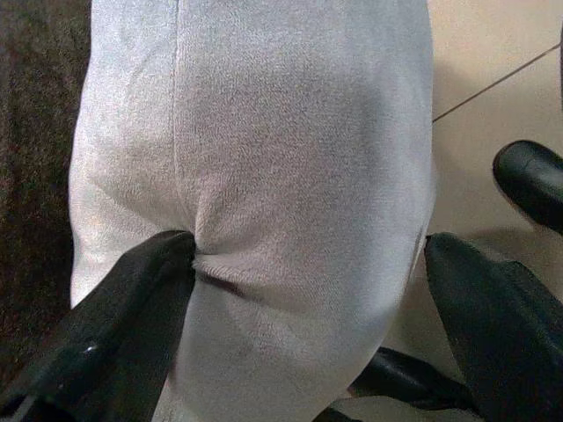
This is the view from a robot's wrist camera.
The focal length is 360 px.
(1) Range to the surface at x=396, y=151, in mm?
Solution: Maybe 93 mm.
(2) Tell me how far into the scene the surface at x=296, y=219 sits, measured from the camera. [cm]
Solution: 8.4 cm.
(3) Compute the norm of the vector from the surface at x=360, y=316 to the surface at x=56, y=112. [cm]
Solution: Just about 12.2 cm.
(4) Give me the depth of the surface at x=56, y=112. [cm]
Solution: That's 12.5 cm.
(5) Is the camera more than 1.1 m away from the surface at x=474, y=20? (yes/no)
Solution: no
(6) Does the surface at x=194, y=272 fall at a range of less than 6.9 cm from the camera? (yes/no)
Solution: no
